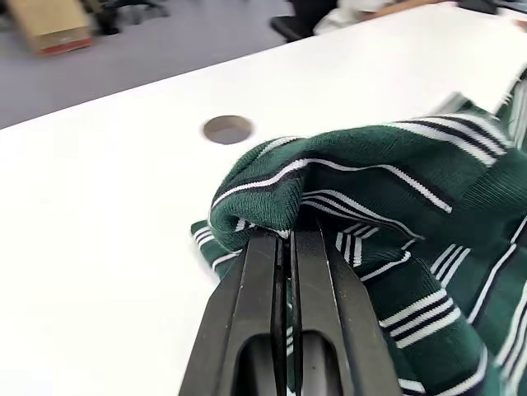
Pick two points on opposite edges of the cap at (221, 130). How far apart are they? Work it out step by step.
Actual size ≈ 5.9 cm
Opposite edges: (202, 130), (254, 130)
Size in pixels = 254 - 202 = 52 px
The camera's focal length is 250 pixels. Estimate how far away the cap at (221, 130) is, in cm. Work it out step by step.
Depth = focal length × actual size / size in pixels = 250 × 5.9 / 52 = 28.4 cm
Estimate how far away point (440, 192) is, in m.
0.087
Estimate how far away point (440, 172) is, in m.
0.083
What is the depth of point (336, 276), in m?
0.064
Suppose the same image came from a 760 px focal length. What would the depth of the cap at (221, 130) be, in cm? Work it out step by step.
Depth = focal length × actual size / size in pixels = 760 × 5.9 / 52 = 86.2 cm
